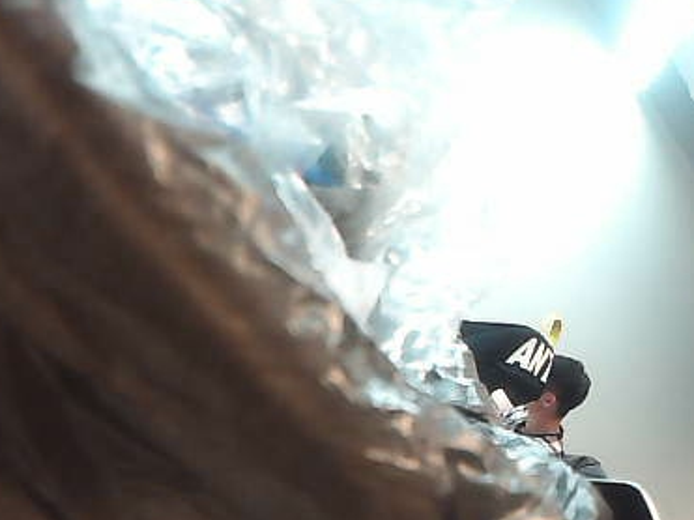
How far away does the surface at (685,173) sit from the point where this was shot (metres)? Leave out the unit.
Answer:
4.92
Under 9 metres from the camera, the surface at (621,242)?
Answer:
Yes
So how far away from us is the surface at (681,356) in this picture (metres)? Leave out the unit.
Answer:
4.81
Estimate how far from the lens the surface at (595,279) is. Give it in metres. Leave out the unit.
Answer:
4.87
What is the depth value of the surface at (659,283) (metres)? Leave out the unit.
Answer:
4.86
